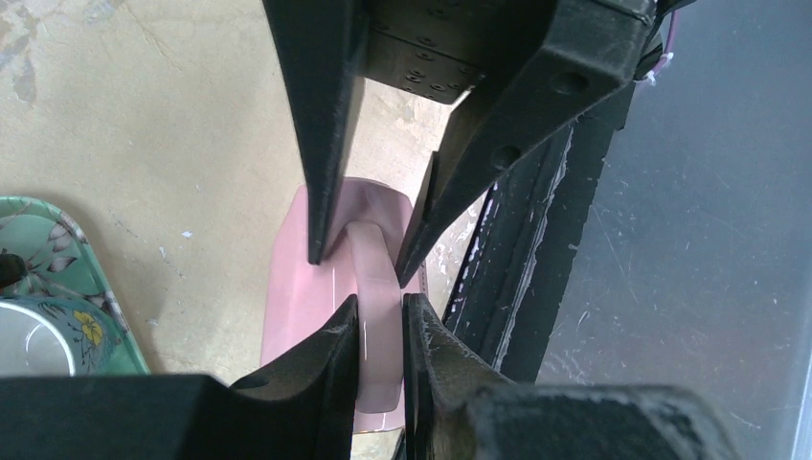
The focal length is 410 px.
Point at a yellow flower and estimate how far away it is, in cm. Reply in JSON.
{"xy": [91, 330], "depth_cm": 23.7}
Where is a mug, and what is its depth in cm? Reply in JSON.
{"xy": [60, 337], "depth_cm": 20.8}
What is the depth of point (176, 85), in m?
0.328
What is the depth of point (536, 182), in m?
0.425
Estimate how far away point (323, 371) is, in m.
0.082
